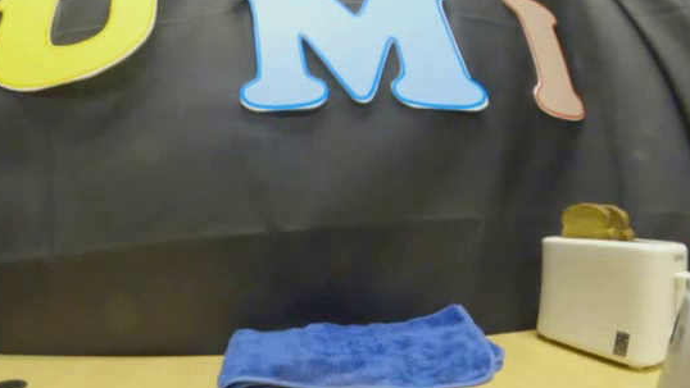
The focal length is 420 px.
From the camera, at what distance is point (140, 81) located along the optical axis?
1.827 feet

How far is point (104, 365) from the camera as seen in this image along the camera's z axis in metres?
0.462

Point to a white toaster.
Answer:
(609, 296)

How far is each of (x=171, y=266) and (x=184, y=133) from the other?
22.5 centimetres

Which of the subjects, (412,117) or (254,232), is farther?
(412,117)

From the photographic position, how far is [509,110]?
64.3 centimetres

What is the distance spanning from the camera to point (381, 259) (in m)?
0.592

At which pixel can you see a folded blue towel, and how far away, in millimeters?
[355, 352], 468 millimeters

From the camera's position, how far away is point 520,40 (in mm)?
674

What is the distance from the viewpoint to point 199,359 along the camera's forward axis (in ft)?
1.693

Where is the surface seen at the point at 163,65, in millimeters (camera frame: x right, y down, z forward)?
(-261, -244, 570)

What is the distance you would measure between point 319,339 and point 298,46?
19.55 inches

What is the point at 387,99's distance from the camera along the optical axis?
2.011 ft

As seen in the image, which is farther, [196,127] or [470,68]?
[470,68]

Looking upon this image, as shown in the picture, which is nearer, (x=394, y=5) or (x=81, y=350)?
(x=81, y=350)

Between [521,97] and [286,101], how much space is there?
0.400 m

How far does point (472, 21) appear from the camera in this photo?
660 millimetres

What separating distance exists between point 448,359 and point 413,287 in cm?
16.8

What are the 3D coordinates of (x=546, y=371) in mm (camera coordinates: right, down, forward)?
(266, 217, 415)
